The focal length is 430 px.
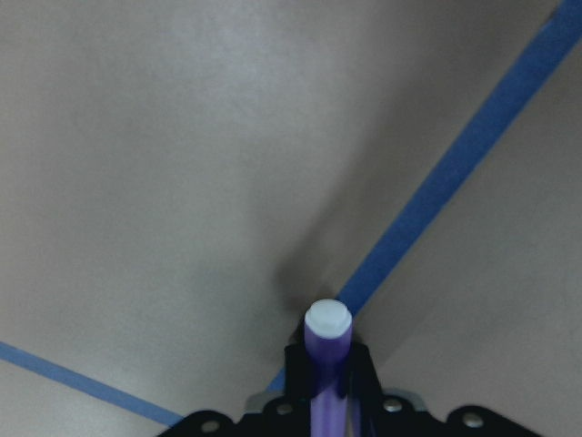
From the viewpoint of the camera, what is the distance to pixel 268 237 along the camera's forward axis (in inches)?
5.49

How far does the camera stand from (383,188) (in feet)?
0.421

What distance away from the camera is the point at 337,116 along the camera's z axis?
0.384 ft

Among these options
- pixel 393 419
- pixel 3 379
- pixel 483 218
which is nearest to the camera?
pixel 393 419

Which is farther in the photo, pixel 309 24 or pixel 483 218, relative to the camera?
pixel 483 218

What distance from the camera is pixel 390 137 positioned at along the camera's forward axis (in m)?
0.120

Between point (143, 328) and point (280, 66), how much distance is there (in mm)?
114

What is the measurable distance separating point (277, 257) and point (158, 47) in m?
0.073

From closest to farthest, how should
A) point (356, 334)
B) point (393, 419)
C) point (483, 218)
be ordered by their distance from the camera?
point (393, 419) → point (483, 218) → point (356, 334)

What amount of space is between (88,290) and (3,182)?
0.048m

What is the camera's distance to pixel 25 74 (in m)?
0.119

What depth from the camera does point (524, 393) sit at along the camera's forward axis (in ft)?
0.555

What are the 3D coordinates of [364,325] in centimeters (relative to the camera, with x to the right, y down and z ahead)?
(2.4, 3.9, 15.5)

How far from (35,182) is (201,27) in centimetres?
7.7

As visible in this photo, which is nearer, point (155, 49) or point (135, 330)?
point (155, 49)

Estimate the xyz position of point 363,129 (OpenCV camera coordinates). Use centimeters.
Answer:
(1.8, -2.5, 11.9)

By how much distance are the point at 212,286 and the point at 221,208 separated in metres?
0.032

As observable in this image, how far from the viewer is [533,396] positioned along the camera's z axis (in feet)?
0.557

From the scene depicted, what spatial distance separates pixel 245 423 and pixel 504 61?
112 mm

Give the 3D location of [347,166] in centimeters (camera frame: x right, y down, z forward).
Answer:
(1.4, -1.5, 12.5)

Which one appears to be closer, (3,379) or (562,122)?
(562,122)

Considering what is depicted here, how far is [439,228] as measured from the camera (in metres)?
0.132

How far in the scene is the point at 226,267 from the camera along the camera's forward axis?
0.482ft
